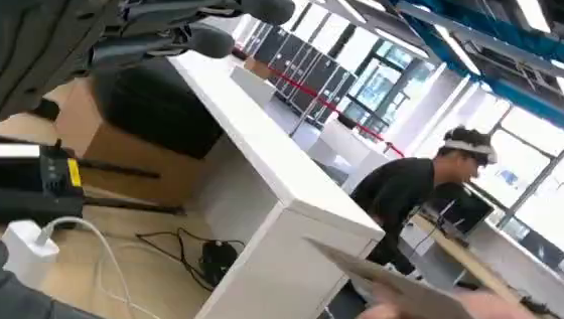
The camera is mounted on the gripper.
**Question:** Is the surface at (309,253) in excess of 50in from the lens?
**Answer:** no

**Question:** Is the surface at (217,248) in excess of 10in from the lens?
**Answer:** yes

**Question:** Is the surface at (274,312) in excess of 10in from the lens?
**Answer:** yes

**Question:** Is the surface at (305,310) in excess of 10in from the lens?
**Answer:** yes

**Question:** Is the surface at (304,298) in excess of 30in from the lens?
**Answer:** no

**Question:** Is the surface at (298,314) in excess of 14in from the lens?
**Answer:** yes

